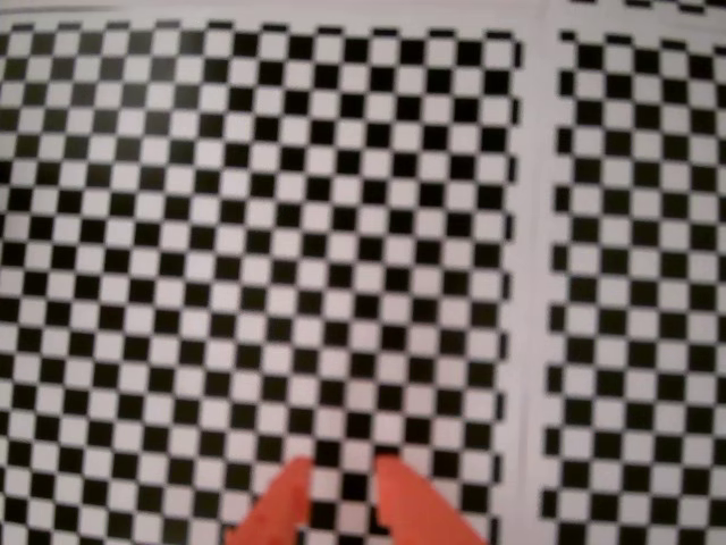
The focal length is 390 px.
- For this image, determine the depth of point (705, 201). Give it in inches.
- 4in
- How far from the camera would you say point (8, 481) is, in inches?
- 4in
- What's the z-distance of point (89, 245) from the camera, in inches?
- 4in
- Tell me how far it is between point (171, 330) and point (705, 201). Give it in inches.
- 5in
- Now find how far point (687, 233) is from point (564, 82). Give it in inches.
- 2in
